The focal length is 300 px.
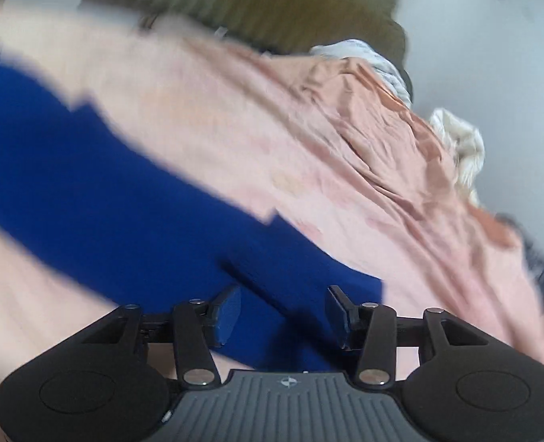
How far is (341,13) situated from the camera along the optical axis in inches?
51.10

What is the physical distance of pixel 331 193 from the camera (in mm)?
301

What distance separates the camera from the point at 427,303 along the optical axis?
0.763 ft

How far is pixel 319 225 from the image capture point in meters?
0.25

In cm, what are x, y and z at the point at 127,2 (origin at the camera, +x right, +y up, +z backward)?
(-66.7, 97.5, -95.2)

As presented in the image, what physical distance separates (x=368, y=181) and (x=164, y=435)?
35.3cm

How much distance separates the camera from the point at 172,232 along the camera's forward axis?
0.17 meters

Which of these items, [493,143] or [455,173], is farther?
[493,143]

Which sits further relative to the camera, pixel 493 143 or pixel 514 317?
pixel 493 143

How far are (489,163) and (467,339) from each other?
6.329ft

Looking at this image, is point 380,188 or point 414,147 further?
point 414,147

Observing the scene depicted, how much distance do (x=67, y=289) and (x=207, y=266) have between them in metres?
0.08

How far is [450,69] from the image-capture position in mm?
1708

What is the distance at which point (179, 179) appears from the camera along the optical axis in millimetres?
211

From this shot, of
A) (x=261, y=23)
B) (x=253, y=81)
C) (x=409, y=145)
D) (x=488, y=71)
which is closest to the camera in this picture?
(x=253, y=81)

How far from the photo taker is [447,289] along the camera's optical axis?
25.5cm

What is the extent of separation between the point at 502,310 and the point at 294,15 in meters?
1.53

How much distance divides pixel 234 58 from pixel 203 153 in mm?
357

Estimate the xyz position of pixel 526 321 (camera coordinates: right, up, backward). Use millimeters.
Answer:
(304, -123, -246)

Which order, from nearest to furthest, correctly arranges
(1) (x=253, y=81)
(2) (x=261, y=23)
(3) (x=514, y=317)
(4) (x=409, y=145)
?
(3) (x=514, y=317), (1) (x=253, y=81), (4) (x=409, y=145), (2) (x=261, y=23)

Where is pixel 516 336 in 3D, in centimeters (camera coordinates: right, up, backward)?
(28.4, -13.6, -24.2)

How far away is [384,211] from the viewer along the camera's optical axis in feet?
1.05

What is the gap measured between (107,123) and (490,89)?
213.8 cm
